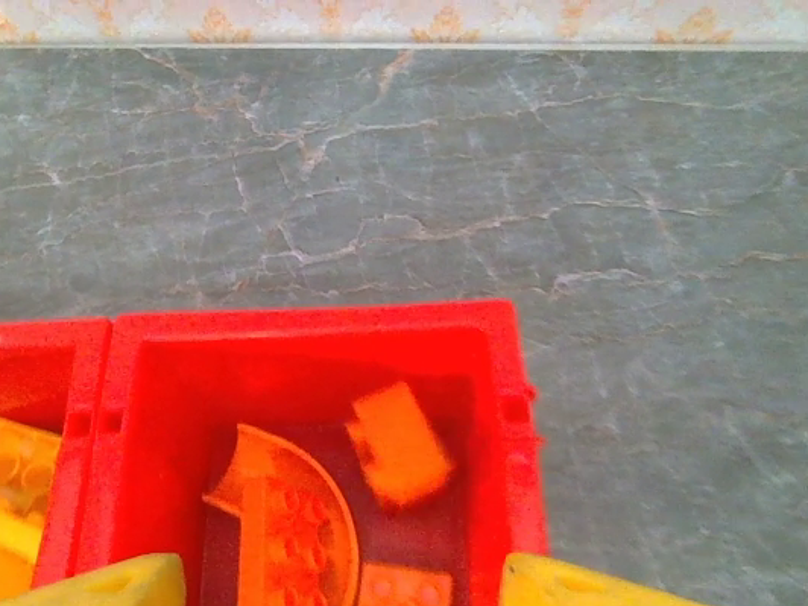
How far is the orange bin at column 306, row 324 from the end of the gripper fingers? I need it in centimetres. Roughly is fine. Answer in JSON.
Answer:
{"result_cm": 9}
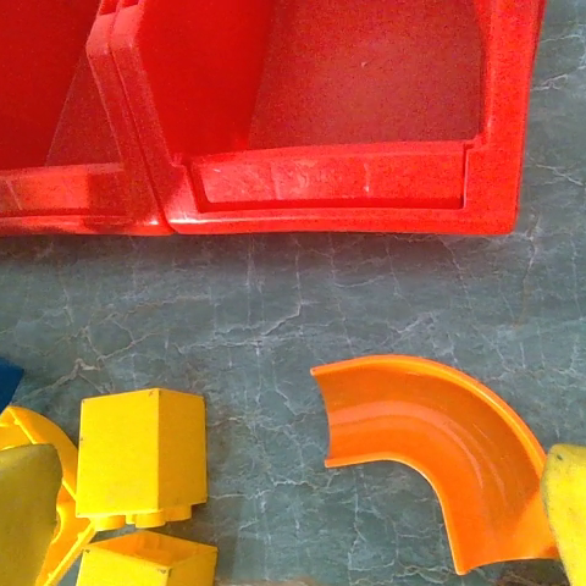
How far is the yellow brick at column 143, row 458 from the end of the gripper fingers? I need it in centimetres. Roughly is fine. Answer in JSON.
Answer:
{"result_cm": 8}
